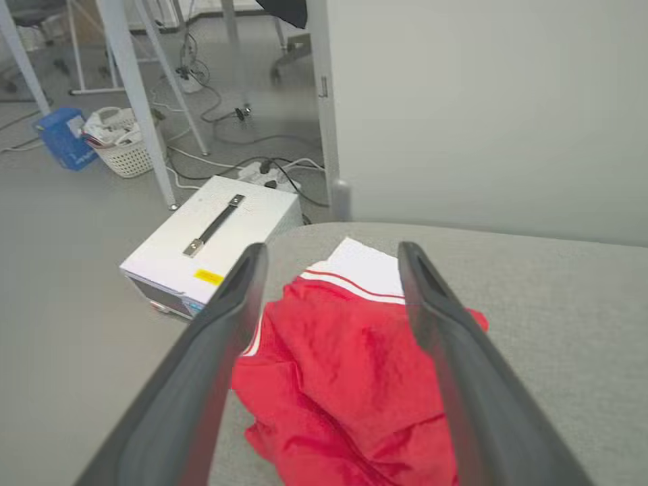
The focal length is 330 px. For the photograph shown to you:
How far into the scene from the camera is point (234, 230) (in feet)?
2.358

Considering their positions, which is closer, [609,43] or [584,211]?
[609,43]

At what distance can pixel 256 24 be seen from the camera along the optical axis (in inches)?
98.86

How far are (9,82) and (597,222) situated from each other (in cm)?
304.5

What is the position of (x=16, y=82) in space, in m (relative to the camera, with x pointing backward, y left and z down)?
(-1.945, 1.977, -1.030)

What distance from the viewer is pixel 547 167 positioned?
530 millimetres

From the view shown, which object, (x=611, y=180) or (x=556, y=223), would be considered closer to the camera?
(x=611, y=180)

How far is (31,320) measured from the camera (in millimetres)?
822

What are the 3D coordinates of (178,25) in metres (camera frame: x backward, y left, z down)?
(-2.306, 1.073, -1.604)

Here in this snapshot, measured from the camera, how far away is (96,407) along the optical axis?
67.0 centimetres

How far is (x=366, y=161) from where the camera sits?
2.063ft

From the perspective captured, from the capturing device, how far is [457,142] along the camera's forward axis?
54.5cm

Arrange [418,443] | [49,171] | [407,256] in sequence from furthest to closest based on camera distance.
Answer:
1. [49,171]
2. [418,443]
3. [407,256]

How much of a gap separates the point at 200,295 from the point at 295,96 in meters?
1.252

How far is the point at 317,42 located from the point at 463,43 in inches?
8.29

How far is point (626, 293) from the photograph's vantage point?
331 millimetres

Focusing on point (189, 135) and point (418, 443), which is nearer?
point (418, 443)

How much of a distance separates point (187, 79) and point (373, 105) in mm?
1577

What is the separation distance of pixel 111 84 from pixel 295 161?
1.392 m

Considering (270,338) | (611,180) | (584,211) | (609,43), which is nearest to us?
(270,338)

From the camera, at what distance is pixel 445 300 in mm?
81

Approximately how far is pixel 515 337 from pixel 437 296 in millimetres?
279

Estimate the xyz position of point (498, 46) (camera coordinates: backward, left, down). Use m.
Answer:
(-0.426, -0.233, -0.262)
